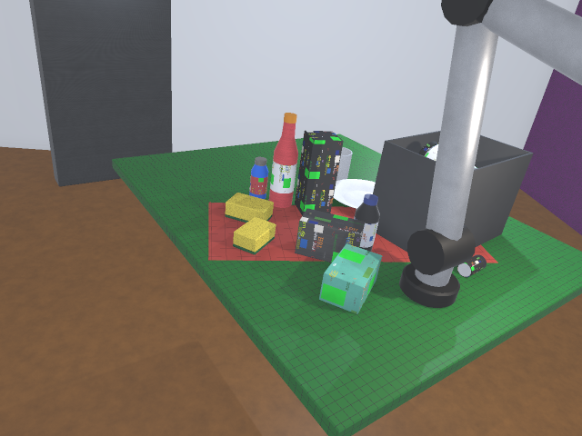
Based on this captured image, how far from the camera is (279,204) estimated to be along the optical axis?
44.14 inches

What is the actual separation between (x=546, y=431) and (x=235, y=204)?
1611 millimetres

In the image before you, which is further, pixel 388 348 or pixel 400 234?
pixel 400 234

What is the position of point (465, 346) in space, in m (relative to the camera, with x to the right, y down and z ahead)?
(0.294, 0.217, 0.752)

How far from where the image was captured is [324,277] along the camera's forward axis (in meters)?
0.79

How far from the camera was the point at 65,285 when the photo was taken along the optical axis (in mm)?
2188

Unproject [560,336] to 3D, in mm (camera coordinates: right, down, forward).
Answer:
(1383, 609, 2290)

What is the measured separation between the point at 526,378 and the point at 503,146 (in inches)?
54.73

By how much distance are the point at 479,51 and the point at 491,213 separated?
0.46 metres

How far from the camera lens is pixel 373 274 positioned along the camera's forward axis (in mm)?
825

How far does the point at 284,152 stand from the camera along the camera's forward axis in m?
1.06

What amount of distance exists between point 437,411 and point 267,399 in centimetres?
68.3

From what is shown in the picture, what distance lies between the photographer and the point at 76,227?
2.66 m

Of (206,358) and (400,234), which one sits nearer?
(400,234)

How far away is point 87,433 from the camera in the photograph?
5.015ft

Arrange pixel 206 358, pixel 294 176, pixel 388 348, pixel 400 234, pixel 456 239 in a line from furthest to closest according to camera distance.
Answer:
pixel 206 358 → pixel 294 176 → pixel 400 234 → pixel 456 239 → pixel 388 348

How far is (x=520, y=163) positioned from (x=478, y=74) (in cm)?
40.7

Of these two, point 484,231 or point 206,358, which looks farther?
point 206,358

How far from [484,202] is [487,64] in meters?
0.37

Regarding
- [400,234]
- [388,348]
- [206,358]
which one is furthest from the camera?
[206,358]

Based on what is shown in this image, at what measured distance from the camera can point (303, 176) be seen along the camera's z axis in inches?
42.60

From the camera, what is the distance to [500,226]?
111.0 cm

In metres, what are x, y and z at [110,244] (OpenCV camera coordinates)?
(-1.028, 0.153, 2.543)
